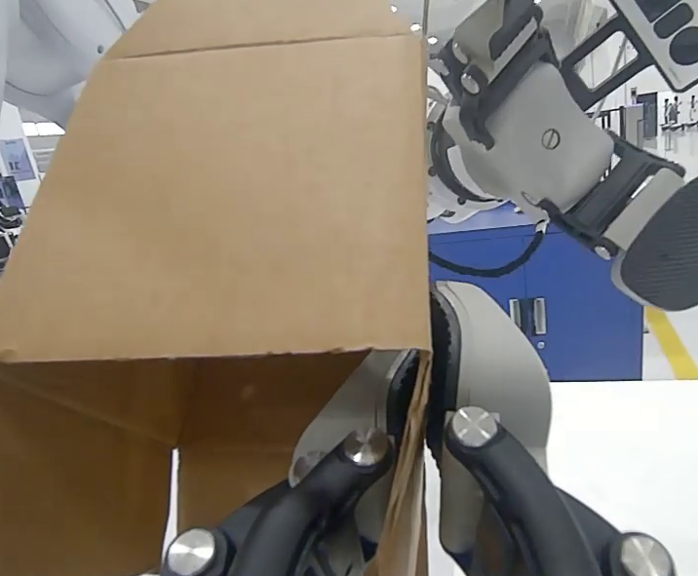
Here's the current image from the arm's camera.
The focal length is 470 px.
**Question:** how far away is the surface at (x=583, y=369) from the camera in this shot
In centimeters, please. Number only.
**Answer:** 126.6

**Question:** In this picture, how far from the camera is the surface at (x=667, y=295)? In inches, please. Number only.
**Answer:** 6.8

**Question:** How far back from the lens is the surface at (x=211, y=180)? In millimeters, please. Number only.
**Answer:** 98

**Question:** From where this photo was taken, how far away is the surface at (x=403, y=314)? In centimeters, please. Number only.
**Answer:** 7.7

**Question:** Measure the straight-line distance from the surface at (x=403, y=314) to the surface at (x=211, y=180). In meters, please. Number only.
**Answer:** 0.049

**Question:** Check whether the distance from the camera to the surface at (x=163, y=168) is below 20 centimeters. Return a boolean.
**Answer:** true

